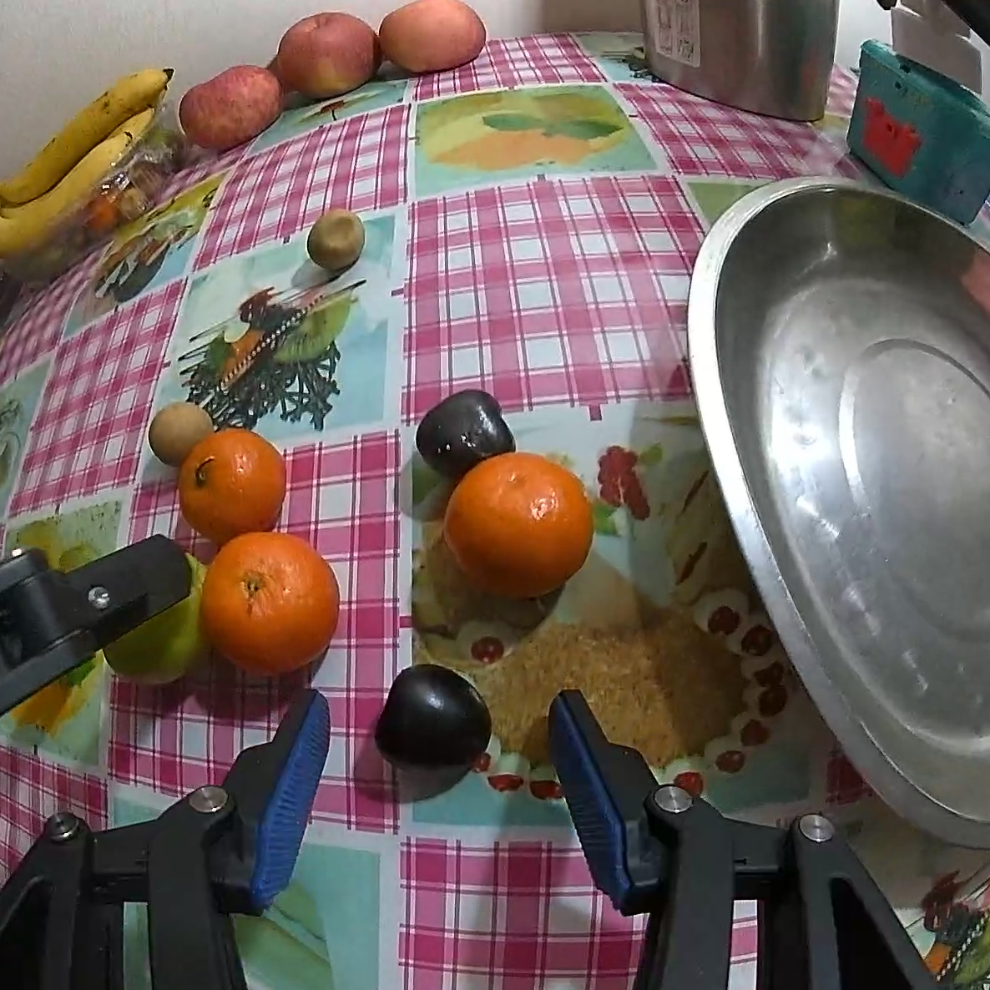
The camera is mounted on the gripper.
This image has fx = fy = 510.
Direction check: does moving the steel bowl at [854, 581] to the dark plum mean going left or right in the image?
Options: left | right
left
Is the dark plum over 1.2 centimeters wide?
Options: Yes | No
Yes
